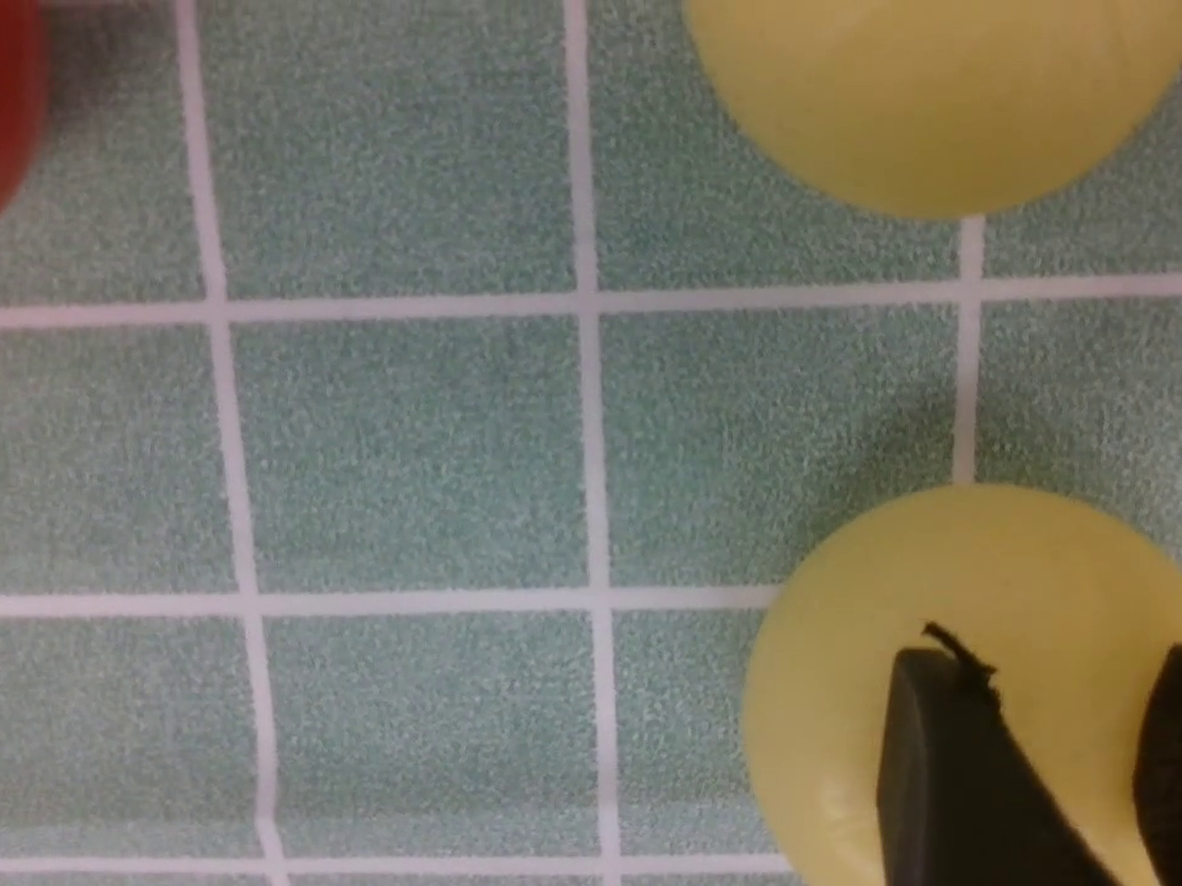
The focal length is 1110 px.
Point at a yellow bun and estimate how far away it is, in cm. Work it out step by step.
Position in the image: (932, 106)
Edges: (727, 108), (1151, 108)
Size in the image = 1151 - 727 = 424 px
Real size ~ 4.1 cm
Distance from the camera = focal length * real size / size in the image = 1110 * 4.1 / 424 = 10.7 cm
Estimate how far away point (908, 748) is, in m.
0.098
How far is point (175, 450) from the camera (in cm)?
14.6
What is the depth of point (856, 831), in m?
0.120
